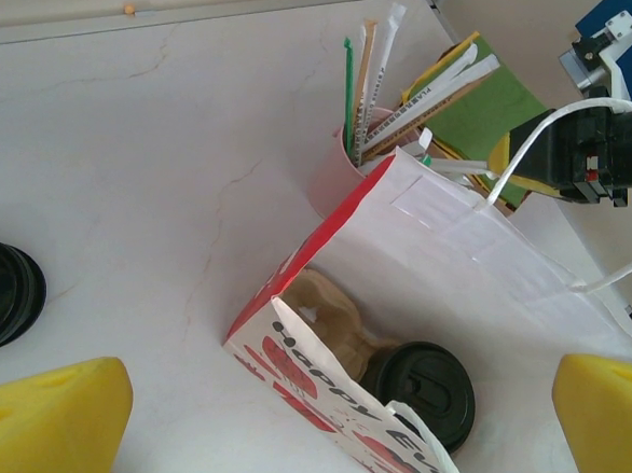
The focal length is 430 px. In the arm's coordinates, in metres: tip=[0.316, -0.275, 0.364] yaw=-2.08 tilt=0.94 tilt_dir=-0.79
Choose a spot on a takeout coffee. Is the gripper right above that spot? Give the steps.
Takeout coffee: at (420, 388)
Going straight down, the gripper lands at: (208, 409)
Error right in the picture ≈ 0.149 m
Error up in the picture ≈ 0.014 m
Picture right, in the arm's axes = (cos(yaw), sin(yaw)) = (cos(-2.08), sin(-2.08)) = (-0.487, -0.873)
Picture up, in the arm's axes = (-sin(yaw), cos(yaw)) = (0.873, -0.487)
Move = error right * picture right + error up * picture up = 0.149 * (-0.487, -0.873) + 0.014 * (0.873, -0.487) = (-0.060, -0.137) m
Goal = tip + move = (0.316, -0.275) + (-0.060, -0.137) = (0.256, -0.412) m
Distance to move = sqrt((-0.060)^2 + (-0.137)^2) = 0.150 m
Lined up (within 0.02 m)? 0.150 >= 0.02, so no
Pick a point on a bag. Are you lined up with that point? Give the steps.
Bag: at (452, 242)
Going straight down, the gripper lands at: (208, 409)
Error right in the picture ≈ 0.130 m
Error up in the picture ≈ 0.099 m
Picture right, in the arm's axes = (cos(yaw), sin(yaw)) = (cos(-2.08), sin(-2.08)) = (-0.487, -0.873)
Picture up, in the arm's axes = (-sin(yaw), cos(yaw)) = (0.873, -0.487)
Move = error right * picture right + error up * picture up = 0.130 * (-0.487, -0.873) + 0.099 * (0.873, -0.487) = (0.023, -0.162) m
Goal = tip + move = (0.316, -0.275) + (0.023, -0.162) = (0.339, -0.437) m
Distance to move = sqrt(0.023^2 + (-0.162)^2) = 0.164 m
Lined up (within 0.02 m)? 0.164 >= 0.02, so no
